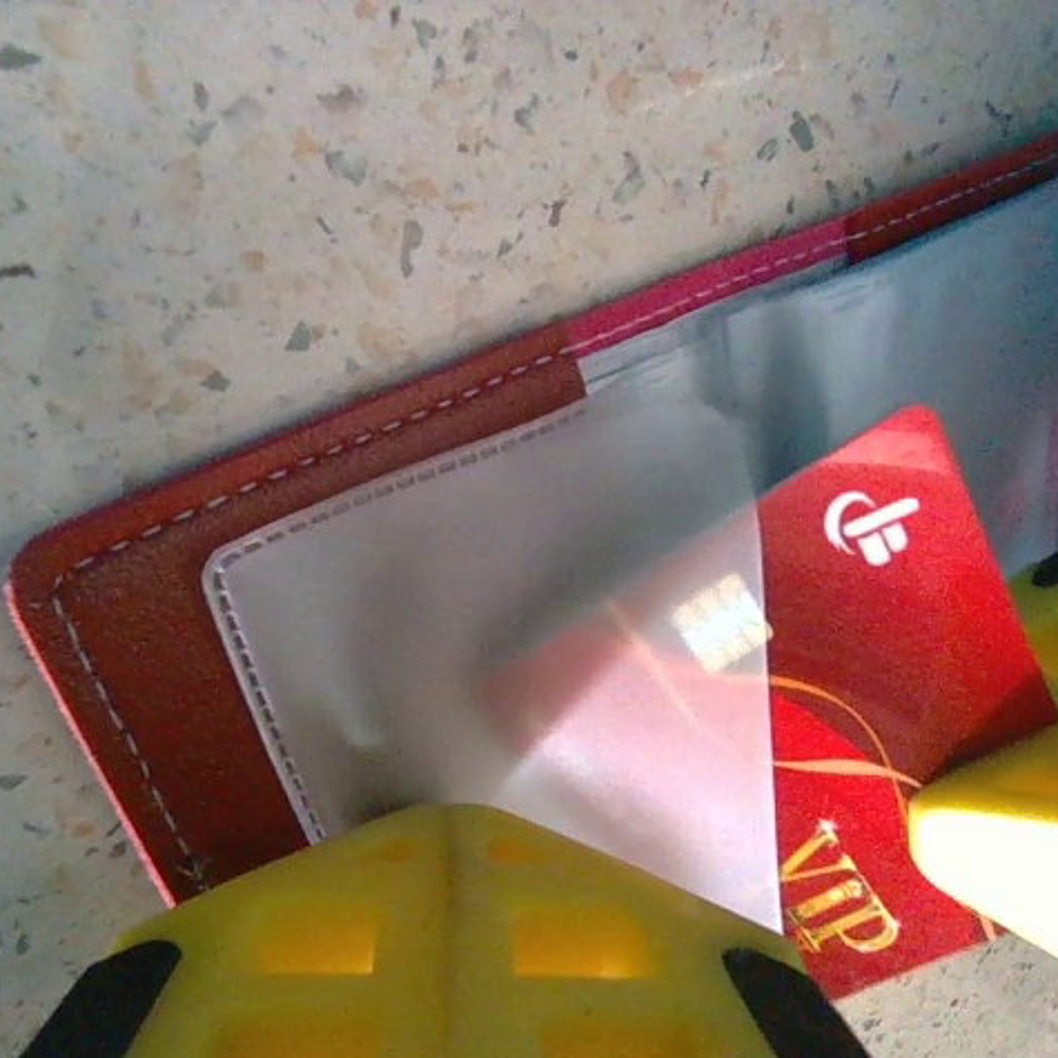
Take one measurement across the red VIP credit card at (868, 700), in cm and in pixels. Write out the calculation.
True size ≈ 3.1 cm
Edge pixels: (772, 706), (1047, 690)
Size in the image = √((1047 - 772)² + (706 - 690)²) = 275 px
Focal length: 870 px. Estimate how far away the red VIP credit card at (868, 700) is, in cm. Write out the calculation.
Depth = focal length · true size / size in the image = 870 · 3.1 / 275 = 9.8 cm
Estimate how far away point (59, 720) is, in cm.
7.7
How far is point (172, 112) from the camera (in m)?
0.069
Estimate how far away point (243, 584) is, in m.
0.078
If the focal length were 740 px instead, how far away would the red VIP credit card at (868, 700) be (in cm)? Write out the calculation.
Depth = focal length · true size / size in the image = 740 · 3.1 / 275 = 8.3 cm
